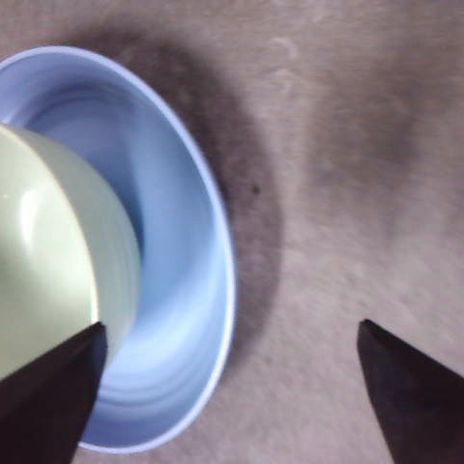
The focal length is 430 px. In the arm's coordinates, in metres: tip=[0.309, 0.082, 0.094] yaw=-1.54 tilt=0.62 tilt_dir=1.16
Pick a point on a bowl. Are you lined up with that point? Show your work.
Bowl: at (28, 255)
Going straight down, the gripper lands at: (326, 283)
Error right in the image ≈ -0.175 m
Error up in the image ≈ -0.004 m
Image right, in the arm's axes = (cos(yaw), sin(yaw)) = (cos(-1.54), sin(-1.54)) = (0.031, -1.000)
Image up, in the arm's axes = (-sin(yaw), cos(yaw)) = (1.000, 0.031)
Move = error right × image right + error up × image up = -0.175 × (0.031, -1.000) + (-0.004) × (1.000, 0.031) = (-0.009, 0.175) m
Target = tip + move = (0.309, 0.082) + (-0.009, 0.175) = (0.300, 0.257) m
Length of the move = √((-0.009)² + 0.175²) = 0.175 m
Lined up (within 0.02 m)? 0.175 ≥ 0.02, so no
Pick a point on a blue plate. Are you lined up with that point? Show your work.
Blue plate: at (72, 96)
Going straight down, the gripper lands at: (326, 283)
Error right in the image ≈ -0.133 m
Error up in the image ≈ 0.085 m
Image right, in the arm's axes = (cos(yaw), sin(yaw)) = (cos(-1.54), sin(-1.54)) = (0.031, -1.000)
Image up, in the arm's axes = (-sin(yaw), cos(yaw)) = (1.000, 0.031)
Move = error right × image right + error up × image up = -0.133 × (0.031, -1.000) + 0.085 × (1.000, 0.031) = (0.081, 0.136) m
Target = tip + move = (0.309, 0.082) + (0.081, 0.136) = (0.390, 0.218) m
Length of the move = √(0.081² + 0.136²) = 0.158 m
Lined up (within 0.02 m)? 0.158 ≥ 0.02, so no
